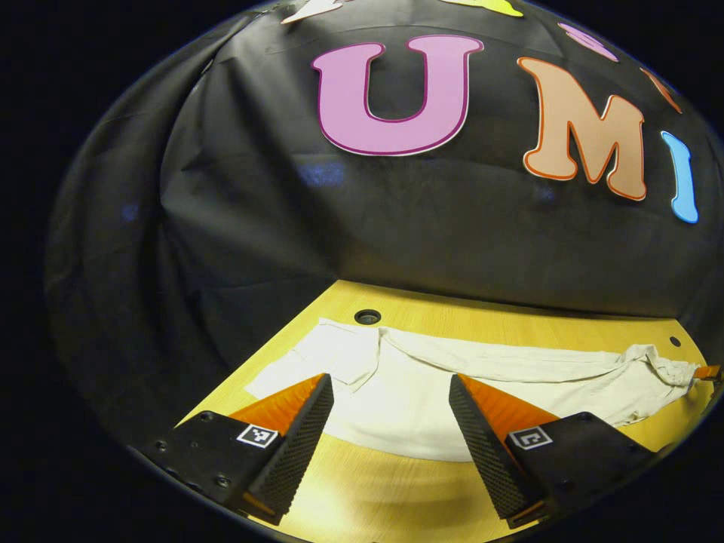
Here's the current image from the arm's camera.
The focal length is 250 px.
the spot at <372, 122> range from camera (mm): 331
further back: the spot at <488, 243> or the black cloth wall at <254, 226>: black cloth wall at <254, 226>
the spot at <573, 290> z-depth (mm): 361
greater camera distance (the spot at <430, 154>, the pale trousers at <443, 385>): spot at <430, 154>
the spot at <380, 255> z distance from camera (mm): 498
